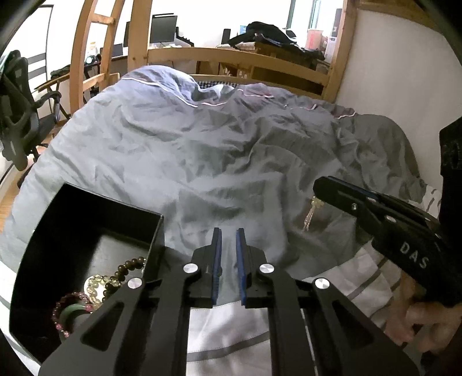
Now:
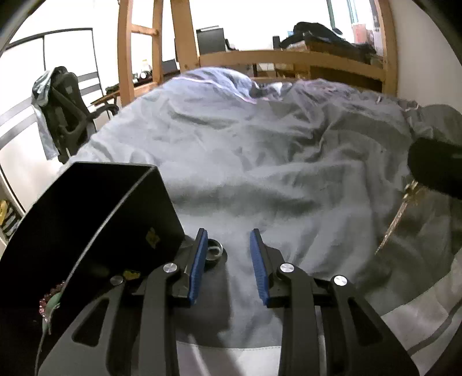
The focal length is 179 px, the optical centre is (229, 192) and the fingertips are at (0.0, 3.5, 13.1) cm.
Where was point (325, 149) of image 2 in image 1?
[253, 160]
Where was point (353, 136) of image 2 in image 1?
[279, 151]
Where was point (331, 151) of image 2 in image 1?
[258, 162]
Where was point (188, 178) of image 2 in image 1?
[147, 191]
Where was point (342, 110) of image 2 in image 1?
[273, 125]
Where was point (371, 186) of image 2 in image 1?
[287, 195]
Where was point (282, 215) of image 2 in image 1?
[219, 218]
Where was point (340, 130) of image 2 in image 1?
[268, 145]
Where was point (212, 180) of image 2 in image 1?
[167, 194]
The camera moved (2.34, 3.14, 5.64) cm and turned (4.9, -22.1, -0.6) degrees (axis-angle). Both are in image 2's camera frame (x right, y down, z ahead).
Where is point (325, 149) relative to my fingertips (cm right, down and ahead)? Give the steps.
Match in image 1: (253, 160)
Lens distortion: too large to triangulate
Estimated depth: about 21.8 cm
Right of the camera: about 13.4 cm
Down from the camera: about -5.9 cm
Offset = (right, down, depth) - fingertips = (13.4, -5.9, 21.8) - (0.0, 3.5, 13.1) = (13.4, -9.4, 8.7) cm
Is that point where the fingertips would close? no
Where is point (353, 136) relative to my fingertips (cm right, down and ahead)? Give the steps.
Match in image 1: (279, 151)
Lens distortion: too large to triangulate
Estimated depth: about 20.0 cm
Right of the camera: about 17.7 cm
Down from the camera: about -8.0 cm
Offset = (right, down, depth) - fingertips = (17.7, -8.0, 20.0) - (0.0, 3.5, 13.1) = (17.7, -11.5, 6.9) cm
Is that point where the fingertips would close? no
